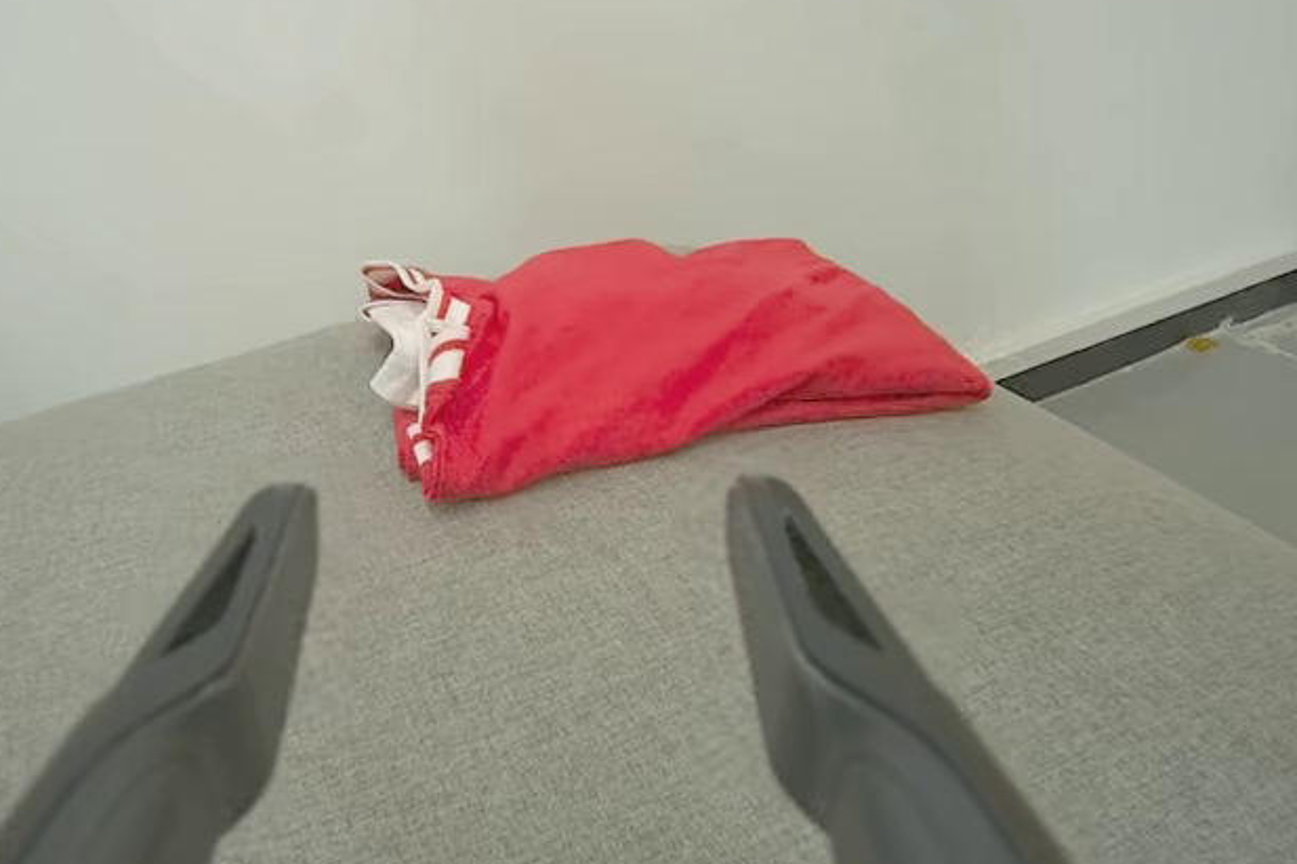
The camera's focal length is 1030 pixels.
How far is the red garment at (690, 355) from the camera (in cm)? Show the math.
Physical size ~ 18.9 cm
Edge pixels: (417, 382), (934, 332)
Size in the image = sqrt((934 - 417)**2 + (382 - 332)**2) = 519 px
Distance = focal length * physical size / size in the image = 1030 * 18.9 / 519 = 37.5 cm
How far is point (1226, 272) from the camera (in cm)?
99.4
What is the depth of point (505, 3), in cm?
65.6
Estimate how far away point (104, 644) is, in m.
0.300
